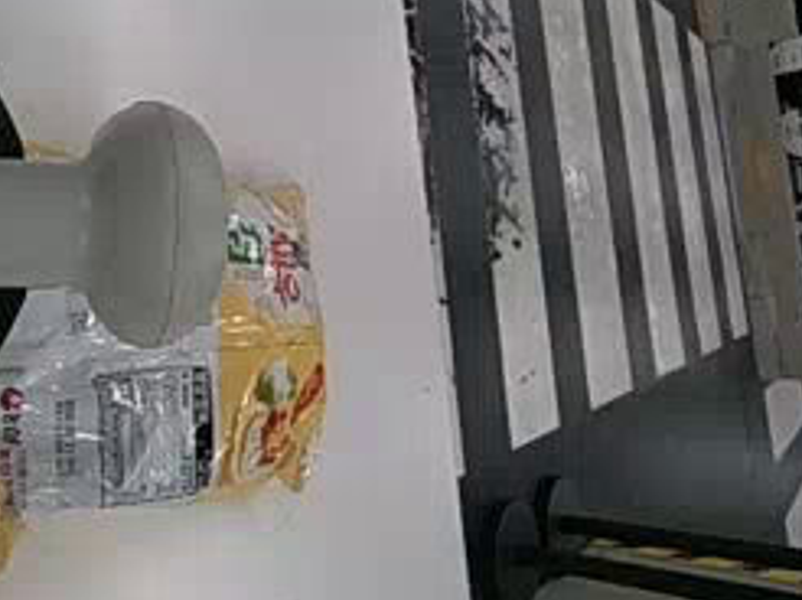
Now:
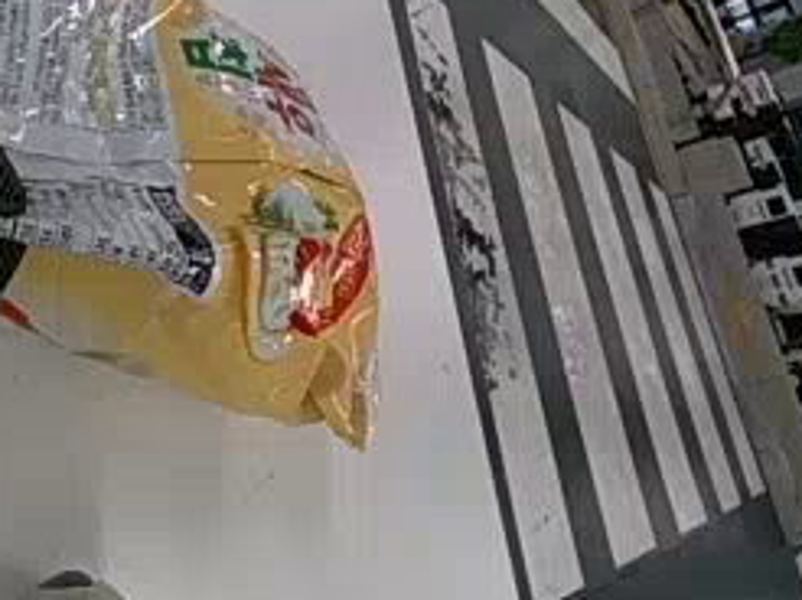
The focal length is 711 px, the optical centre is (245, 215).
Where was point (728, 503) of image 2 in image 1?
[709, 347]
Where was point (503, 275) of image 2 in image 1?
[519, 148]
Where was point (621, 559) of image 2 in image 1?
[597, 401]
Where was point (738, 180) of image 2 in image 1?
[785, 29]
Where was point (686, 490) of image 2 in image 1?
[670, 338]
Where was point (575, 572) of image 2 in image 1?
[553, 415]
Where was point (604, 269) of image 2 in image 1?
[624, 130]
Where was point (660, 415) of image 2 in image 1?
[657, 271]
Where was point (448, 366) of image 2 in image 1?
[426, 389]
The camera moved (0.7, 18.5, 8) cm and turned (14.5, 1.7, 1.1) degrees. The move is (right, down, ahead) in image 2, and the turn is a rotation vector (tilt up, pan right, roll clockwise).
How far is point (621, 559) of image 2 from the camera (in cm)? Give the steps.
Same point in image 1: (597, 401)
Lens distortion: small
Without the rotation = (597, 401) rotated by (-14.5, -1.7, -1.1) degrees = (612, 599)
Parallax in y = 599 − 559 = 40 px
Pixels from centre = 599 − 215 = 384 px
Depth = (focal length × move down − pixels from centre × move ahead) / parallax = (711 × 18.5 − 384 × 8) / 40 = (13153.5 − 3072) / 40 = 10081.5 / 40 = 252.0 cm
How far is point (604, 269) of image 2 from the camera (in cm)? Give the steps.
Same point in image 1: (624, 130)
Lens distortion: small
Without the rotation = (624, 130) rotated by (-14.5, -1.7, -1.1) degrees = (598, 304)
Parallax in y = 304 − 269 = 35 px
Pixels from centre = 304 − 215 = 89 px
Depth = (focal length × move down − pixels from centre × move ahead) / parallax = (711 × 18.5 − 89 × 8) / 35 = (13153.5 − 712) / 35 = 12441.5 / 35 = 355.5 cm
